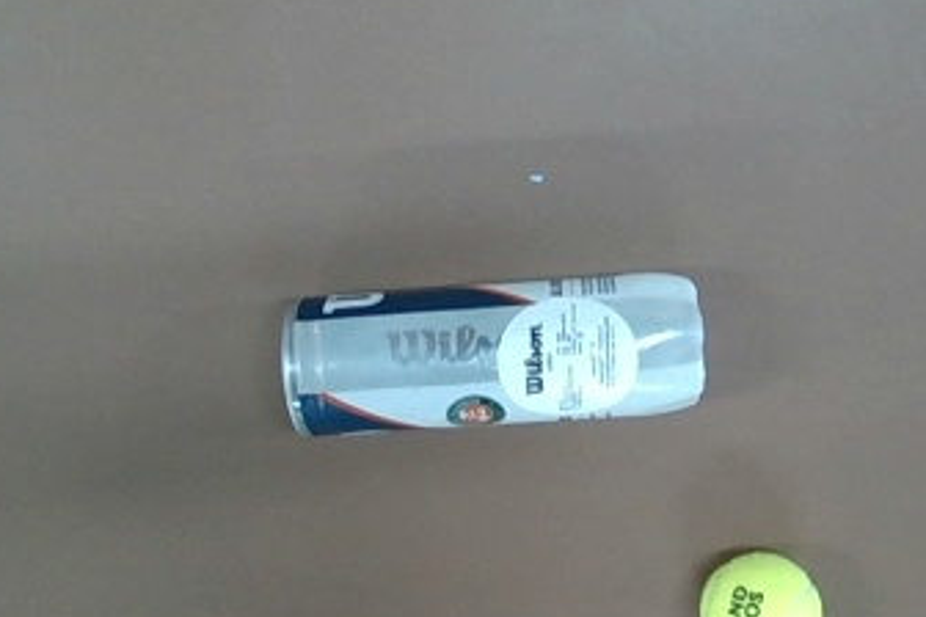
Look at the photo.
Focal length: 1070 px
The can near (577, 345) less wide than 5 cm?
No
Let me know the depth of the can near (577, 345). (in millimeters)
~531 mm
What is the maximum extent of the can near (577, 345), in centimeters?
~21.2 cm
